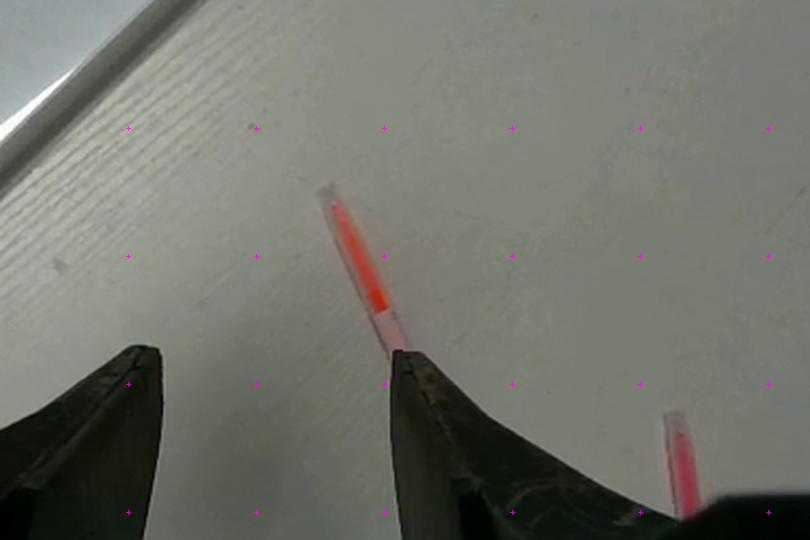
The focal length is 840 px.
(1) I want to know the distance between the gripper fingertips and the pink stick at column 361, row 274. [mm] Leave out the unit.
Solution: 183
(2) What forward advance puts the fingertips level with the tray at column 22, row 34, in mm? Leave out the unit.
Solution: 177
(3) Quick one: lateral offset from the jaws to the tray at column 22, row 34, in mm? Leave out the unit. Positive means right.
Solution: -98
